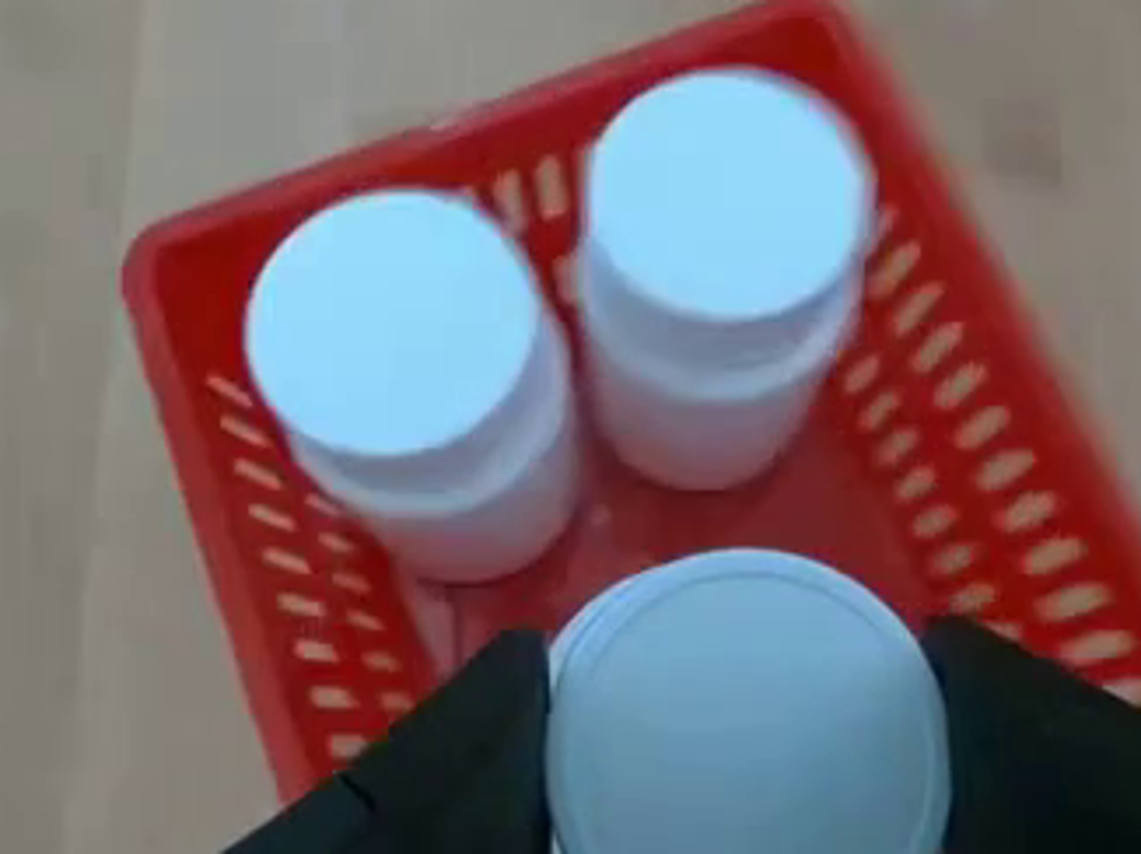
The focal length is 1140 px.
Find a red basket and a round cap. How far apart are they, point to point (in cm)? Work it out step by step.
Red basket: pixel (943, 488), depth ≈ 19.6 cm
Round cap: pixel (747, 722), depth ≈ 10.6 cm
Difference across the image ≈ 4.8 cm
Depth difference = 19.6 - 10.6 = 9.0 cm
Distance = √(difference across the image² + depth difference²) = √(4.8² + 9.0²) = 10.2 cm
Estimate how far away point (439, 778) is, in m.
0.074
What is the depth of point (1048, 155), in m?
0.243
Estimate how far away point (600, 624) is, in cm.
10.8
